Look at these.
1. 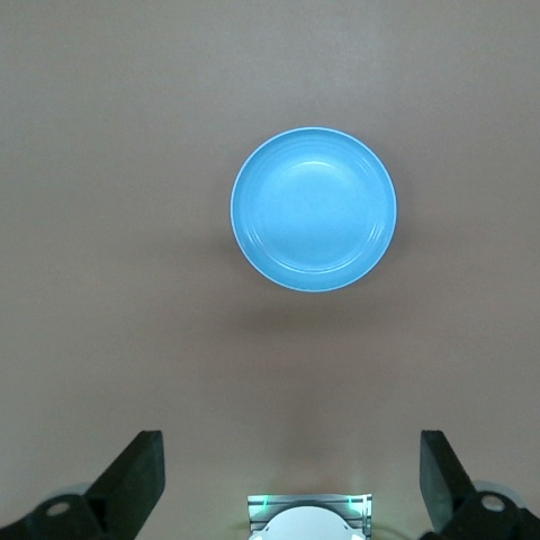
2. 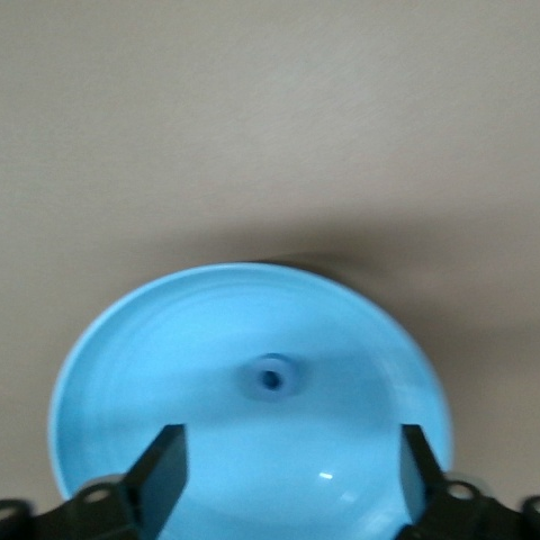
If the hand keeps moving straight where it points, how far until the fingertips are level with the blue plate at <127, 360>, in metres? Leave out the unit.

0.056

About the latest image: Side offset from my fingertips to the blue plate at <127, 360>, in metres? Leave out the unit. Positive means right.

-0.087

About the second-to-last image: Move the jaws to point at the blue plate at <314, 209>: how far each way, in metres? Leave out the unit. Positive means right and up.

+0.002, +0.109

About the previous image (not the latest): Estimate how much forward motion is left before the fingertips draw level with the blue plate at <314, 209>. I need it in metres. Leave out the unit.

0.381

